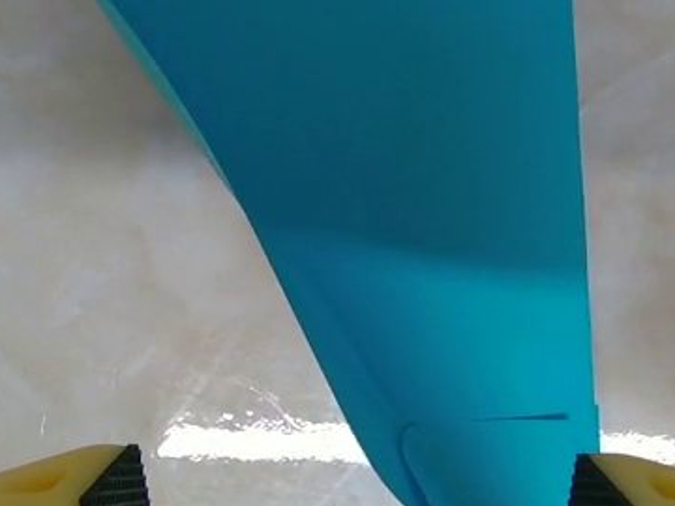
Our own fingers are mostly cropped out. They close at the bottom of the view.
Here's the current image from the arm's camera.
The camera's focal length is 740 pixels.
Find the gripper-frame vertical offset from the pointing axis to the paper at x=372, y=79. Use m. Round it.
Move 0.04 m up.
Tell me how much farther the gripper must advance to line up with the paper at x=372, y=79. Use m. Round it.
Looks like 0.05 m.
